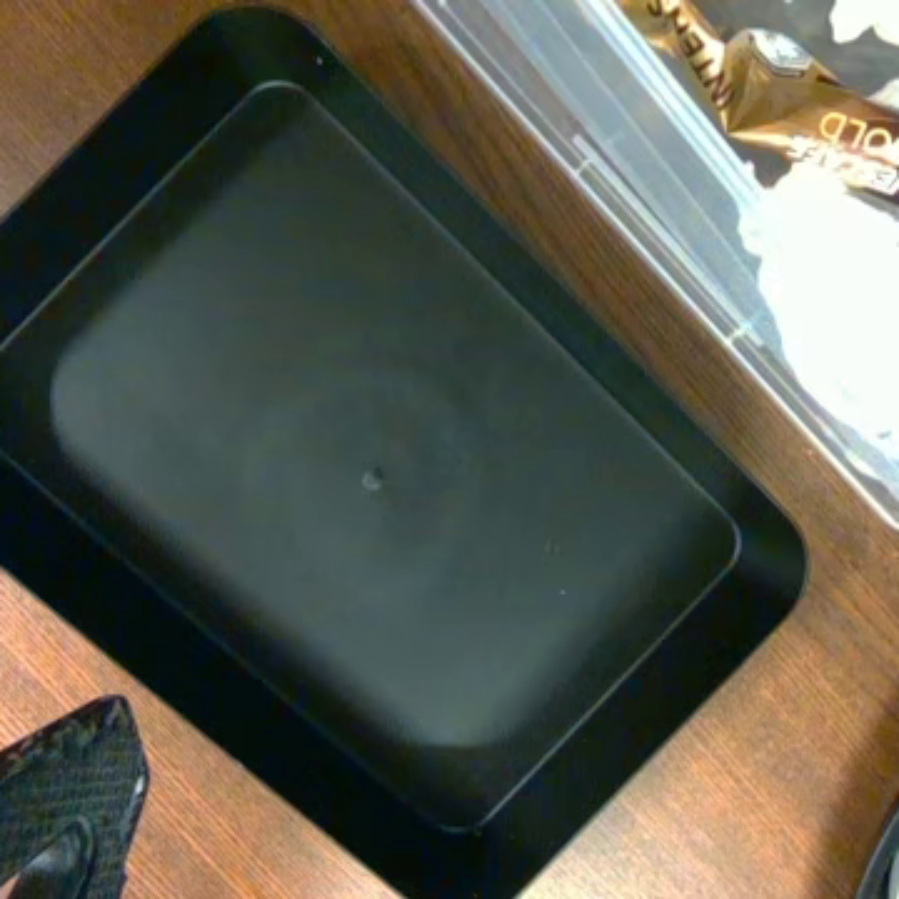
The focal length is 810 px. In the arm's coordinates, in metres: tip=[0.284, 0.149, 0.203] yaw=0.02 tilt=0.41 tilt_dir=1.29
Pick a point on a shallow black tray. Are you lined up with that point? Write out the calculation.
Shallow black tray: at (250, 398)
Where the gripper would land: (470, 503)
Offset right in the picture ≈ -0.079 m
Offset up in the picture ≈ 0.039 m
Picture right, in the arm's axes = (cos(yaw), sin(yaw)) = (cos(0.02), sin(0.02)) = (1.000, 0.020)
Picture up, in the arm's axes = (-sin(yaw), cos(yaw)) = (-0.020, 1.000)
Move = offset right × picture right + offset up × picture up = -0.079 × (1.000, 0.020) + 0.039 × (-0.020, 1.000) = (-0.080, 0.037) m
Target = tip + move = (0.284, 0.149) + (-0.080, 0.037) = (0.204, 0.186) m
Distance to move = √((-0.080)² + 0.037²) = 0.088 m
Lined up (within 0.02 m)? 0.088 ≥ 0.02, so no
